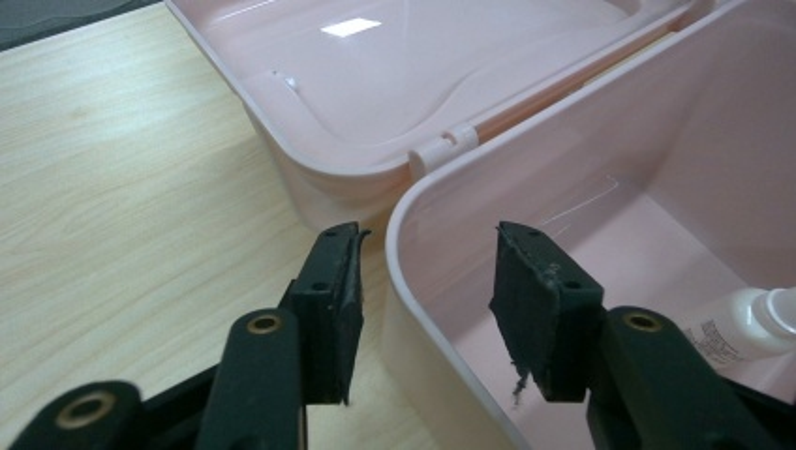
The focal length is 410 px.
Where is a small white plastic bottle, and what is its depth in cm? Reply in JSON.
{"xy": [738, 330], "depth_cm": 18.6}
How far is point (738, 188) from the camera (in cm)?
22.8
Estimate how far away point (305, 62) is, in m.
0.18
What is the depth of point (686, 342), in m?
0.06
